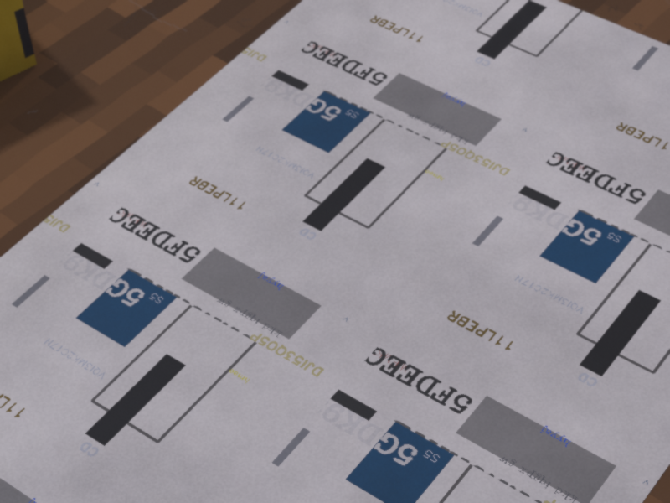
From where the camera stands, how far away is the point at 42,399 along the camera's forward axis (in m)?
0.45

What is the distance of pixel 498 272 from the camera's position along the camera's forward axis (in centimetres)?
47.6

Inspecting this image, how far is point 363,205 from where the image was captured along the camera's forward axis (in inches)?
19.59

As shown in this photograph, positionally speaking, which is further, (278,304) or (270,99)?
(270,99)

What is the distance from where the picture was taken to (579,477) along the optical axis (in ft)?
1.39

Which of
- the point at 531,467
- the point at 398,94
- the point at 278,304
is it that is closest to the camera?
the point at 531,467

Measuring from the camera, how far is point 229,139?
1.710ft

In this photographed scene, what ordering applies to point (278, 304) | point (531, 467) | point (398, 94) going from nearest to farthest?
point (531, 467), point (278, 304), point (398, 94)

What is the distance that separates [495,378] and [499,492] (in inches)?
1.56

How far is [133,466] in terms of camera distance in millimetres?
431

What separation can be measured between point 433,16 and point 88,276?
16.8 centimetres

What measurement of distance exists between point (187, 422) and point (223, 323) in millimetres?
38

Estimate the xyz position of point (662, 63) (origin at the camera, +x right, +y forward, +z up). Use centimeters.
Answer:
(11.5, 54.0, 6.6)

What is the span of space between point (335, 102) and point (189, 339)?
0.11 metres

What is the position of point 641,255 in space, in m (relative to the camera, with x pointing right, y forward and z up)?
(0.096, 0.479, -0.001)

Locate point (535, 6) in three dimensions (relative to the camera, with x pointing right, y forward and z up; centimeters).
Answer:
(7.4, 56.5, 9.0)

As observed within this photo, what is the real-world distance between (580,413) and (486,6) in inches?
7.37

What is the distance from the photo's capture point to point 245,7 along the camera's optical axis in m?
0.57

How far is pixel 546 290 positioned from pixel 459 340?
34 millimetres

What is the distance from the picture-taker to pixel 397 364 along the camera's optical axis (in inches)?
17.82

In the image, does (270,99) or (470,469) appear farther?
(270,99)

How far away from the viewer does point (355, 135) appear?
52.1 cm
